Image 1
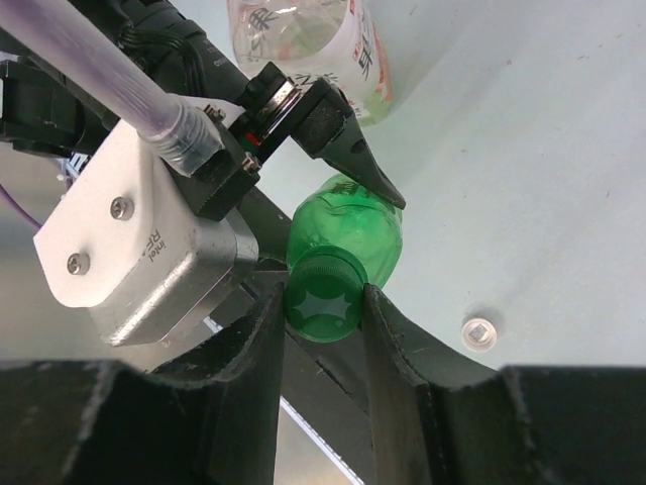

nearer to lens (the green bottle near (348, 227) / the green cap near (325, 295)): The green cap
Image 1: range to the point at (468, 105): 36 centimeters
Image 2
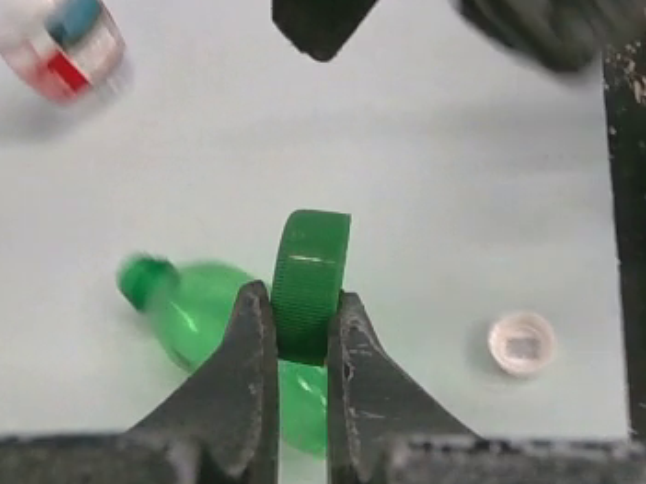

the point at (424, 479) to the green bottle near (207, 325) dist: 32 centimeters
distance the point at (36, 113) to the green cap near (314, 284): 47 centimeters
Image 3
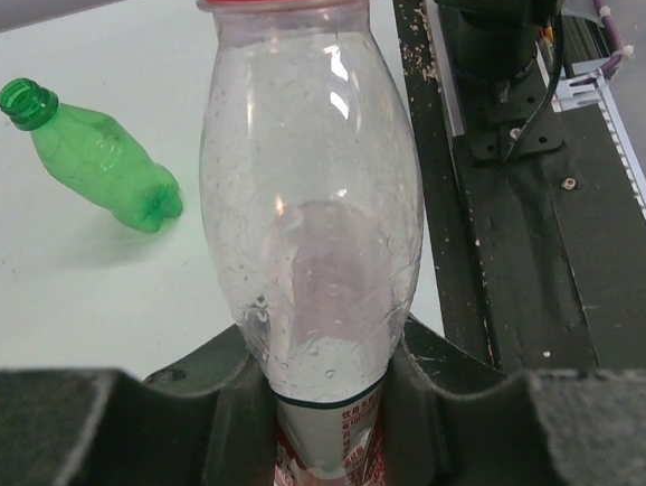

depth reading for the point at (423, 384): 7 centimeters
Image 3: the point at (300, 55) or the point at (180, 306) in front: The point at (300, 55)
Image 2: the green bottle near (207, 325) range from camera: 35 centimeters
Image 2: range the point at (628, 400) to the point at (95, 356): 29 centimeters
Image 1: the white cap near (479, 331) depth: 37 centimeters
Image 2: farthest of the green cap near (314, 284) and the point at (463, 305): The point at (463, 305)
